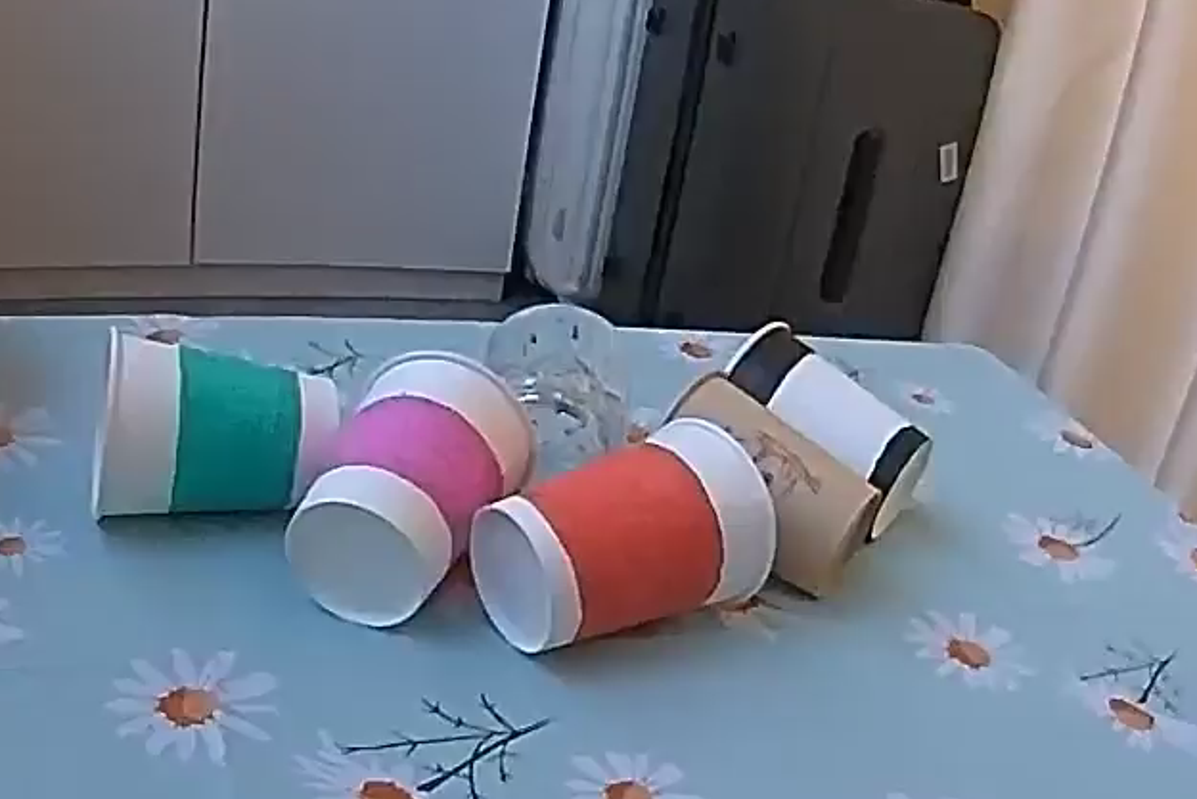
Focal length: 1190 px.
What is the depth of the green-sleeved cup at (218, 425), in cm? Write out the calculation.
True span ≈ 5.9 cm
Edge pixels: (208, 511), (227, 357)
Span in pixels = √((227 − 208)² + (511 − 357)²) = 155 px
Depth = focal length × true span ÷ span in pixels = 1190 × 5.9 ÷ 155 = 45.3 cm
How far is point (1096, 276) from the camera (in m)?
1.220
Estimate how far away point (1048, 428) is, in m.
0.682
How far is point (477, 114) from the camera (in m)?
1.711
